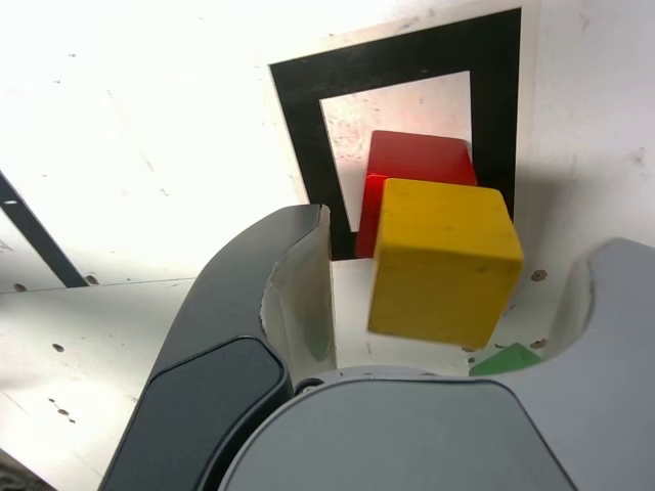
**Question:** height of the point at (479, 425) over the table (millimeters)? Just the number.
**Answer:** 143

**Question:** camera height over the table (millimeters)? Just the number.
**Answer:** 173

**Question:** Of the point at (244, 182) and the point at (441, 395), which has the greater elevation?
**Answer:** point at (441, 395)

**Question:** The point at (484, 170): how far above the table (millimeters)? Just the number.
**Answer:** 0

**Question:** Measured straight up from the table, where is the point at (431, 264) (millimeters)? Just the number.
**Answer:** 80

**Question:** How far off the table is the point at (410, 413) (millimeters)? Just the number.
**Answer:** 141

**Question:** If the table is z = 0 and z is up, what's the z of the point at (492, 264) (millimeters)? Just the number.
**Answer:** 80

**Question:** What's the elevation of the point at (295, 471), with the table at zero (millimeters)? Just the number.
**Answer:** 151

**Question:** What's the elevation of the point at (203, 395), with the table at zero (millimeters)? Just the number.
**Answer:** 139

